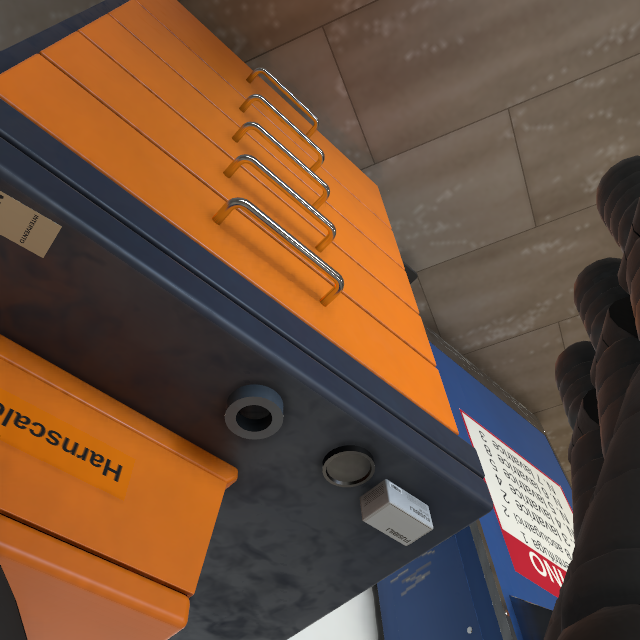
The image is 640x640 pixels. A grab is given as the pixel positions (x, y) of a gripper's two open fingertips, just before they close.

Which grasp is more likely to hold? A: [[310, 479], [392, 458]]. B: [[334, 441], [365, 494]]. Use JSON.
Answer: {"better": "A", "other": "blocked"}

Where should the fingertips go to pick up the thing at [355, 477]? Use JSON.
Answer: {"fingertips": [[310, 467], [385, 459]]}

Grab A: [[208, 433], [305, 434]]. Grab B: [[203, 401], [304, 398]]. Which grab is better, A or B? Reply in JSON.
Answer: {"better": "B", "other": "slips"}

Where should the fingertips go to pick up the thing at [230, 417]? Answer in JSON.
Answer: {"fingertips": [[201, 399], [306, 416]]}

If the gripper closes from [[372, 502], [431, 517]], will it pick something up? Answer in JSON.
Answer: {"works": false, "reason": "finger_hits_object"}

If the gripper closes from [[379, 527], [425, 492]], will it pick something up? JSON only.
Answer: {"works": true}

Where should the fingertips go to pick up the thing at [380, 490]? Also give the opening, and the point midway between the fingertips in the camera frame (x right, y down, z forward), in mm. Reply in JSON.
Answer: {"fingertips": [[369, 525], [425, 488]], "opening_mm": 73, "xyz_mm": [74, 181, 581]}

